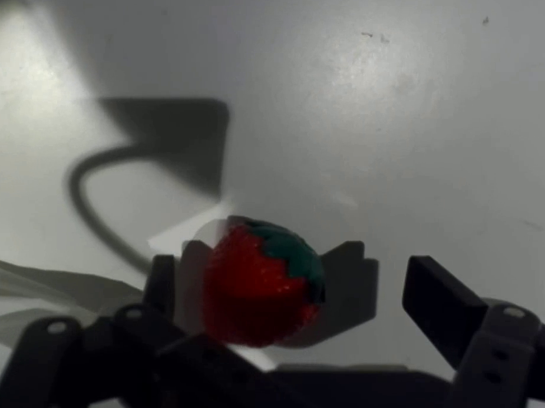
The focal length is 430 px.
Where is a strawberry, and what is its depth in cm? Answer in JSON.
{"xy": [260, 285], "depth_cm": 14.9}
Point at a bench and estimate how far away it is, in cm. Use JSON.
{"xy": [455, 143], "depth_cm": 17.8}
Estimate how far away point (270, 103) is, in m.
0.171
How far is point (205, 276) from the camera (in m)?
0.166
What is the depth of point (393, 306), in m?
0.195
